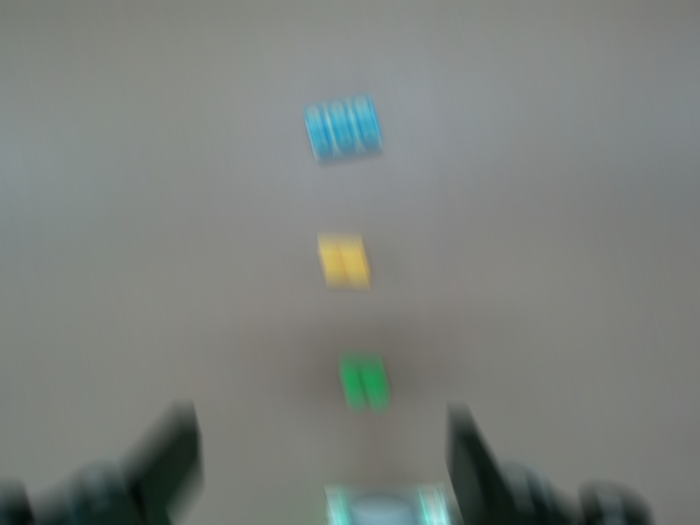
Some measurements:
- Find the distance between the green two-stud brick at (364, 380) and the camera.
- 0.618 metres
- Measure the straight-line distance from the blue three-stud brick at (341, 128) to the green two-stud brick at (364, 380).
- 0.355 metres
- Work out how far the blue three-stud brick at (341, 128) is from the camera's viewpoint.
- 0.566 metres
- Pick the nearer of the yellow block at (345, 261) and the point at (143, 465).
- the point at (143, 465)
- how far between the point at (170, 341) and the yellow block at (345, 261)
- 0.309 metres
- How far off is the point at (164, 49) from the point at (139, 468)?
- 0.638 metres
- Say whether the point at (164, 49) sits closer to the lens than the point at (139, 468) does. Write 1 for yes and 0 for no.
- 0
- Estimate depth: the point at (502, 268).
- 0.624 metres
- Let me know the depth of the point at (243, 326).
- 0.652 metres
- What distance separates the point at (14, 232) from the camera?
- 0.643 metres
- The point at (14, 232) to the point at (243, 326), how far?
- 0.378 metres
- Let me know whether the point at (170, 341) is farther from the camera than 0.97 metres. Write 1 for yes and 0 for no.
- 0
